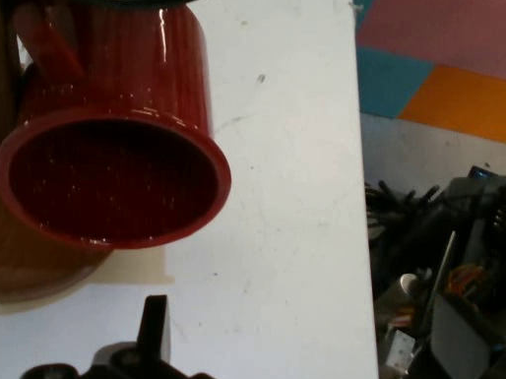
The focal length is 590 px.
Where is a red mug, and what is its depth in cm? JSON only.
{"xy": [110, 162], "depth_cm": 31.6}
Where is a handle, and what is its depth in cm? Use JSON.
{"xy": [56, 59], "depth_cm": 22.5}
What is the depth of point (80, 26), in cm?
24.4
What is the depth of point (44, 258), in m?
0.318
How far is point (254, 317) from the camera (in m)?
0.329
